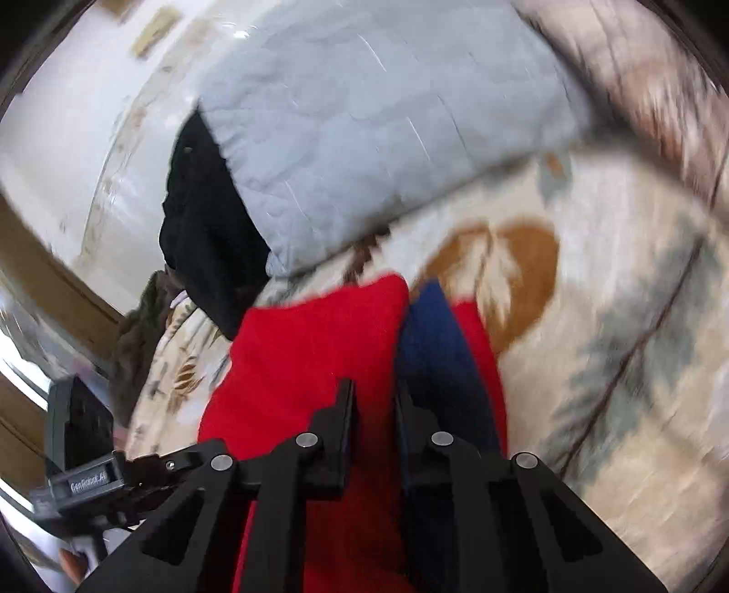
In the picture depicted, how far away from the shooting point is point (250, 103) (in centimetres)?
23.7

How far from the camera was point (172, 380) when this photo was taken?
0.432m

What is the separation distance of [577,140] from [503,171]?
9.6 centimetres

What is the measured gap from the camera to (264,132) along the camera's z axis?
0.813 feet

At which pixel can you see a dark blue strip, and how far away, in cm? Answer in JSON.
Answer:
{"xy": [432, 342], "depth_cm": 14.1}

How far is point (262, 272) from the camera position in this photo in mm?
387

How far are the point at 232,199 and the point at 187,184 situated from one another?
216 mm

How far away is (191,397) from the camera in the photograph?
0.358 meters

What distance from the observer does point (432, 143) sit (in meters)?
0.217

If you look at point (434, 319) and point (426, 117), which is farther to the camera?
point (426, 117)

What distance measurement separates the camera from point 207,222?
307 millimetres

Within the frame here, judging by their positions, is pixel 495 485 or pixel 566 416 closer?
pixel 495 485

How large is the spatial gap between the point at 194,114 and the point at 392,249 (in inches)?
22.18

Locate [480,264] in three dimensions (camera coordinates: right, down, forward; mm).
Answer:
(79, -34, 187)

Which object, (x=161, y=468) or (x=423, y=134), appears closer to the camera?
(x=161, y=468)

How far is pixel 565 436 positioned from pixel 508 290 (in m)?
0.097

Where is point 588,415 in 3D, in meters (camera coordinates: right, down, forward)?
(0.104, 0.050, 0.097)

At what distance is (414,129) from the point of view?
0.700 feet
